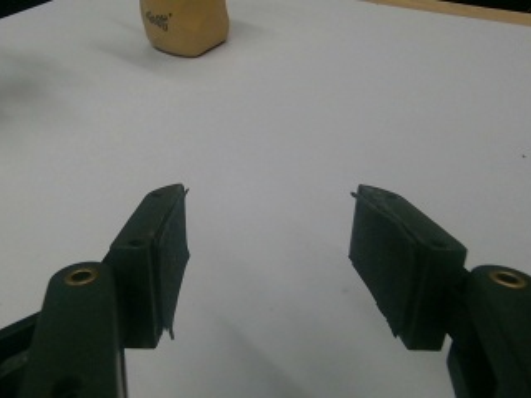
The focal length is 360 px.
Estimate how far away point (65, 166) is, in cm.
23.8
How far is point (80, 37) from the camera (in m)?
0.40
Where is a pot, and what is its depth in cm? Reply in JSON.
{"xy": [183, 25], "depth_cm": 31.1}
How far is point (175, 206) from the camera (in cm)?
8.8
